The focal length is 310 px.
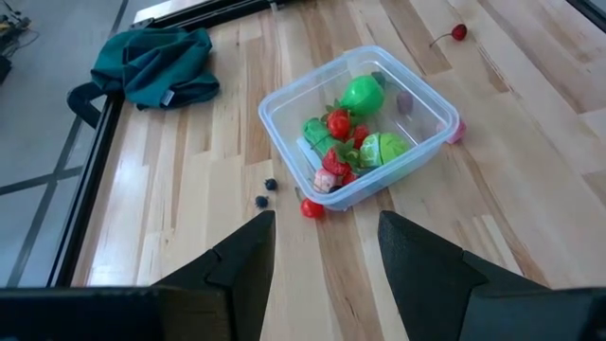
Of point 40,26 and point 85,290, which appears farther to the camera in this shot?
point 40,26

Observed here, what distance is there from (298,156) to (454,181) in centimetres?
18.4

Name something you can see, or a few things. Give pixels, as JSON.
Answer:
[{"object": "red berry", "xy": [311, 208]}]

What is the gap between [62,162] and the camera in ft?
6.040

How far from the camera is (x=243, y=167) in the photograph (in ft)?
1.337

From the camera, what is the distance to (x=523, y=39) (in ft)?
1.314

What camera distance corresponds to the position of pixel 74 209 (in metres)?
0.427

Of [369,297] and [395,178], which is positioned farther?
[395,178]

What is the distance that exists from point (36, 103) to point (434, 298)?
3044 millimetres

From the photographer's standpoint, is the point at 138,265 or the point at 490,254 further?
the point at 138,265

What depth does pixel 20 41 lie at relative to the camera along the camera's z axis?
289.9 centimetres

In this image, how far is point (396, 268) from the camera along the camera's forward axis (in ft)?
0.300

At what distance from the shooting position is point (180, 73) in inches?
19.03

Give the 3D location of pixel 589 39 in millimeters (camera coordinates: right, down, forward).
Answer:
(350, -165, 375)

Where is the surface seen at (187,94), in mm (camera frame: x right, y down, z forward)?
(-187, -125, 482)

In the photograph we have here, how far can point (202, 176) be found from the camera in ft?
1.369

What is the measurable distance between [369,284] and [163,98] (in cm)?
40.7

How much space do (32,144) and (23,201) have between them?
1.560 ft
